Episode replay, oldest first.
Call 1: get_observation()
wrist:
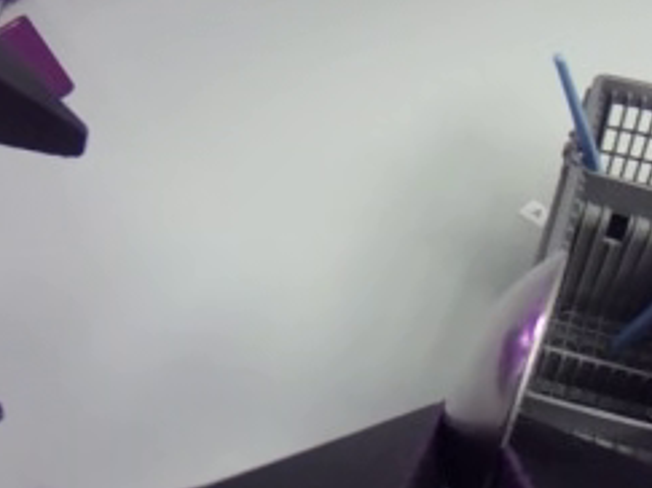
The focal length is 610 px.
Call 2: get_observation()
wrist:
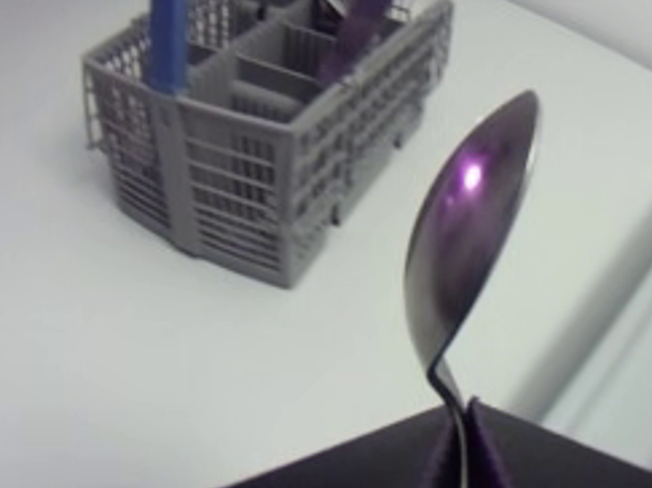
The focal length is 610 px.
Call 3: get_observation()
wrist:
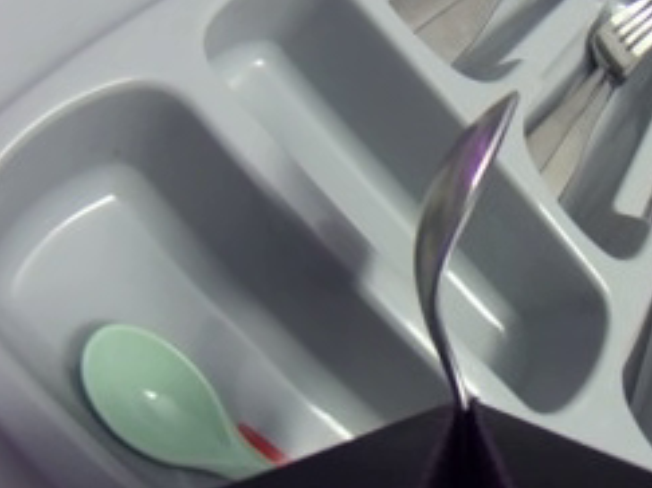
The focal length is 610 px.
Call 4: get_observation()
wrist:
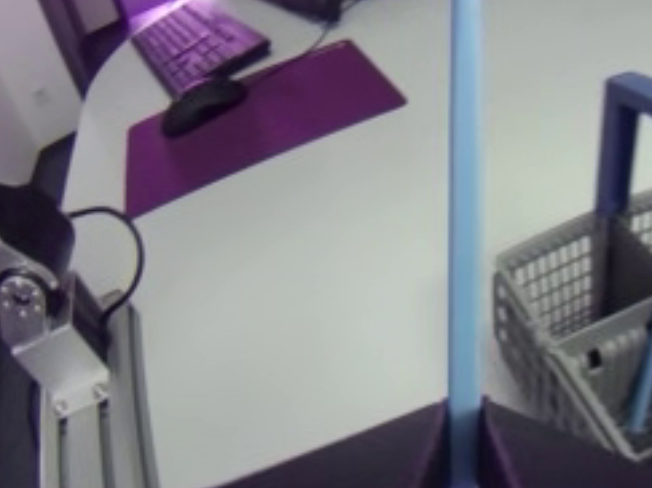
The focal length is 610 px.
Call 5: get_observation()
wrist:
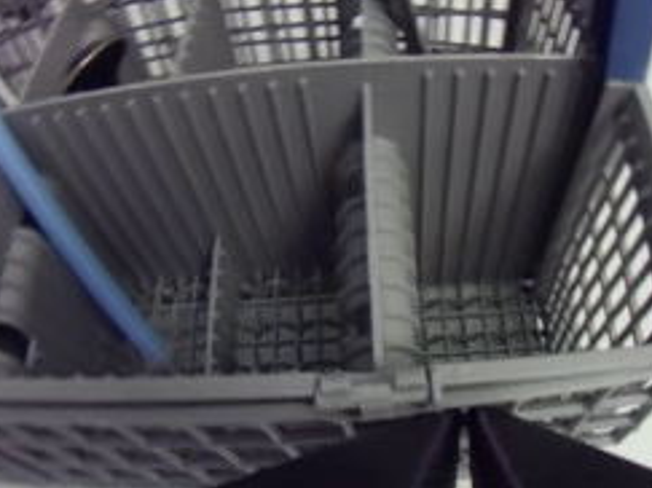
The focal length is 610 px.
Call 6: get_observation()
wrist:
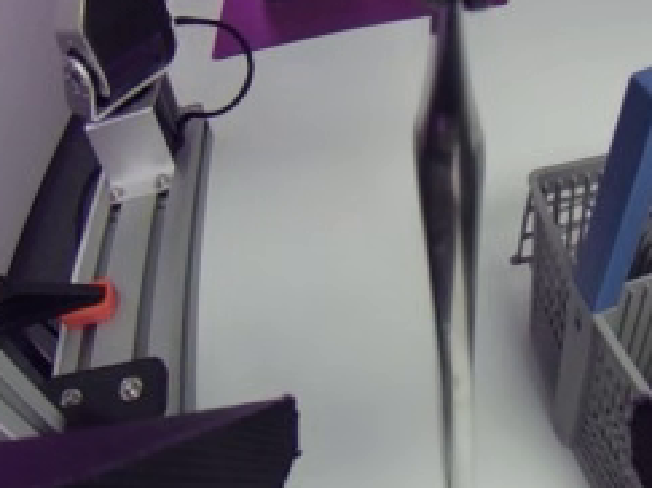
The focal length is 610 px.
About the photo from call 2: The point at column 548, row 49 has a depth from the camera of 0.612 m.
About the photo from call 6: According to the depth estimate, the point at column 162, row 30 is 0.420 m from the camera.
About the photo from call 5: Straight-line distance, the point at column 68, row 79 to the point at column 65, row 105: 0.026 m.
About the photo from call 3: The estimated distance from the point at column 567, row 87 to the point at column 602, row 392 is 0.145 m.
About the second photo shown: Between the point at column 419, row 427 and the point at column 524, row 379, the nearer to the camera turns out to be the point at column 419, row 427.
